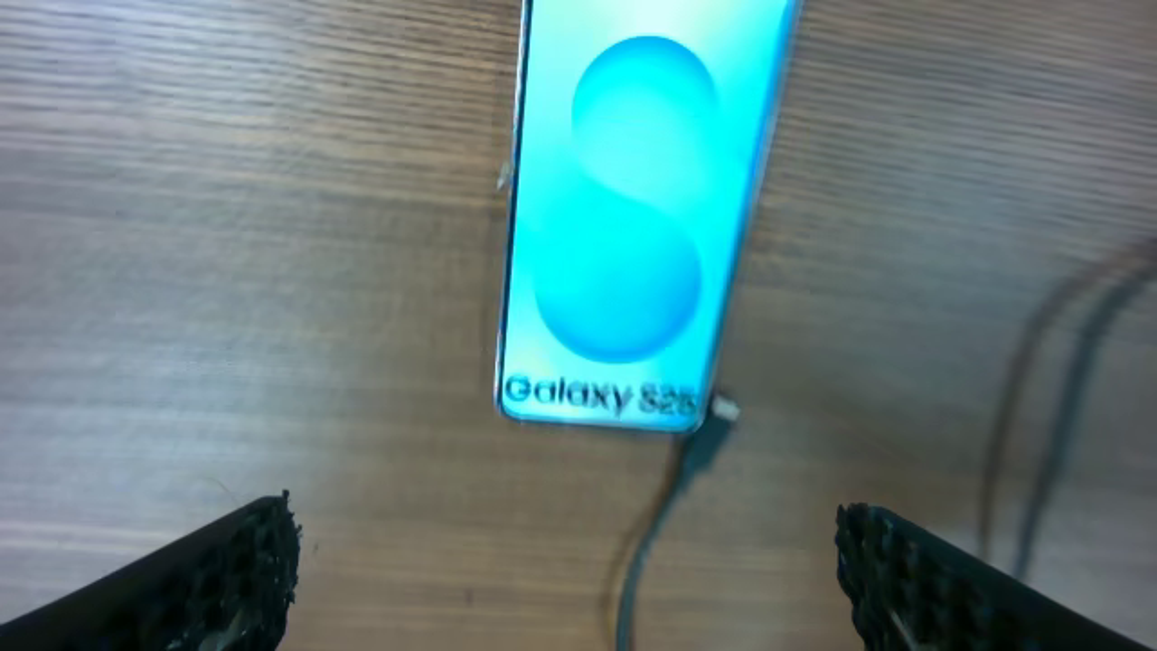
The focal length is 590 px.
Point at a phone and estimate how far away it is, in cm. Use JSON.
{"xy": [648, 73], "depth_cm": 15.6}
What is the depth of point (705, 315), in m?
0.185
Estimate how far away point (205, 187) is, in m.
0.169
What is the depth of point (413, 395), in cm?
20.0
